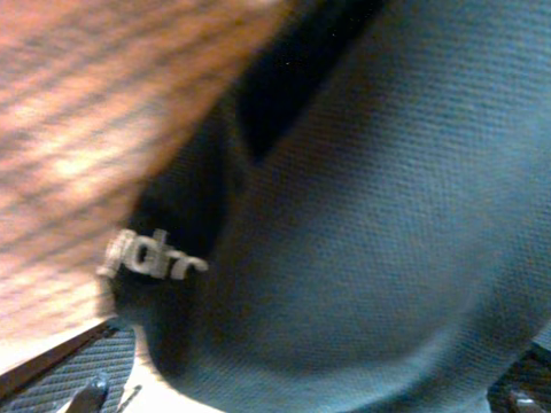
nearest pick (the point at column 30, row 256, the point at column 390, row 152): point at column 390, row 152
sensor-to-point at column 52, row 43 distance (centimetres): 8
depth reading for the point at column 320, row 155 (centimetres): 7
